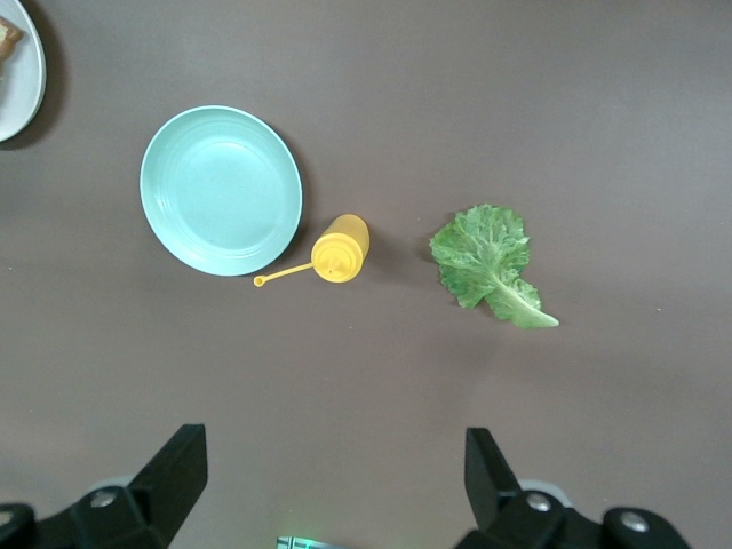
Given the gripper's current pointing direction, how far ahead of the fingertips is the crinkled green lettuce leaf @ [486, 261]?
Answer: 36.0cm
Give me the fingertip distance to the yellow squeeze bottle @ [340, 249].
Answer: 25.1cm
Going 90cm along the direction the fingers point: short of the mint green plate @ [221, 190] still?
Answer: no
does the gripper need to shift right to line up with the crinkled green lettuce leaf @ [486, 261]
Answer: yes
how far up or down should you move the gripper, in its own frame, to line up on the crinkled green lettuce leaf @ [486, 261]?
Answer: up: 3.6cm
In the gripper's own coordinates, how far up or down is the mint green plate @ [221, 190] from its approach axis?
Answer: up: 12.0cm
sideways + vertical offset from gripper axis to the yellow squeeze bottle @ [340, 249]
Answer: left: 1.3cm, up: 5.6cm
